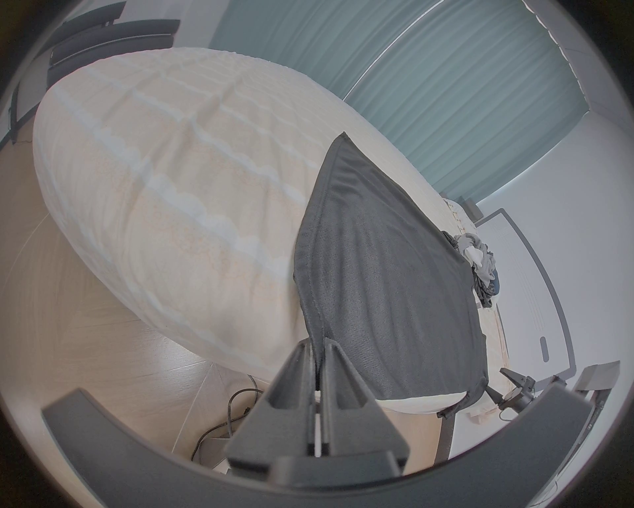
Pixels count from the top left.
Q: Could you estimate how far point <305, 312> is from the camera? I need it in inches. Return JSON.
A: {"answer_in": 3.8}
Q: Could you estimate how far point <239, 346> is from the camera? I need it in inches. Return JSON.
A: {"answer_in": 3.5}
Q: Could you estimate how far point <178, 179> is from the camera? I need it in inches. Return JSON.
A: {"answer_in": 3.8}
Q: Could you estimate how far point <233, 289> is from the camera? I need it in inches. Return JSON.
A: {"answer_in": 3.7}
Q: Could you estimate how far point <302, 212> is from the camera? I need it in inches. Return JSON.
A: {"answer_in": 6.0}
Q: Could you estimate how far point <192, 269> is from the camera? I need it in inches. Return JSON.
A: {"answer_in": 3.4}
